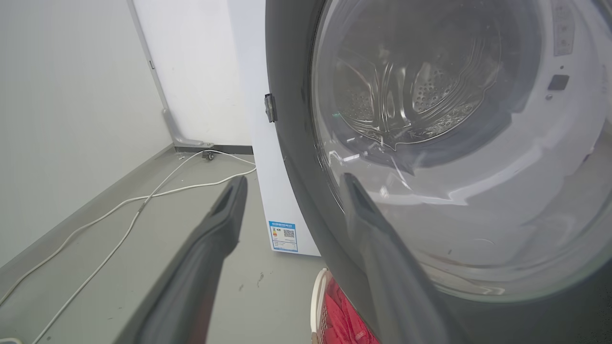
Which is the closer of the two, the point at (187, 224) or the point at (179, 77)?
point at (187, 224)
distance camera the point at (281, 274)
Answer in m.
0.631
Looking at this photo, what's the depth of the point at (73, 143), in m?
0.769
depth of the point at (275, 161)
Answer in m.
0.489
